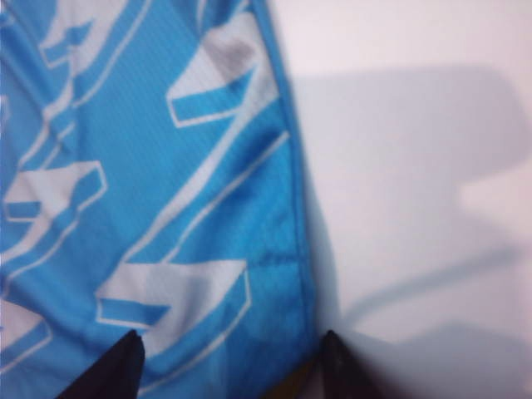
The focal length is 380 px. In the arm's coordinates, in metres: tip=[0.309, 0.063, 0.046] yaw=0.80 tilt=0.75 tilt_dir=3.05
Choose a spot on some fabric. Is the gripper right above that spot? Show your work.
Fabric: pixel (152, 204)
Spot straight below the gripper: (278, 322)
Offset right in the image ≈ -0.056 m
Offset up in the image ≈ 0.035 m
Image right, in the arm's axes = (cos(yaw), sin(yaw)) = (cos(0.80), sin(0.80)) = (0.697, 0.717)
Image up, in the arm's axes = (-sin(yaw), cos(yaw)) = (-0.717, 0.697)
Move = offset right * image right + offset up * image up = -0.056 * (0.697, 0.717) + 0.035 * (-0.717, 0.697) = (-0.064, -0.016) m
Goal = tip + move = (0.309, 0.063) + (-0.064, -0.016) = (0.245, 0.047) m
Length of the move = sqrt((-0.064)^2 + (-0.016)^2) = 0.066 m
Lined up (within 0.02 m)? 0.066 >= 0.02, so no
